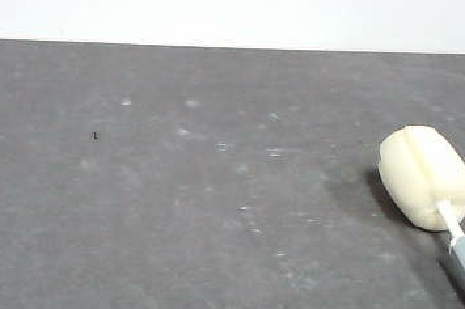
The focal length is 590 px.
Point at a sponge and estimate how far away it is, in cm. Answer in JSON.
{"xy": [422, 170], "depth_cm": 39.9}
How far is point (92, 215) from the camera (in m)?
0.40
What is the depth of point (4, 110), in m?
0.54
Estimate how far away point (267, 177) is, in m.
0.47
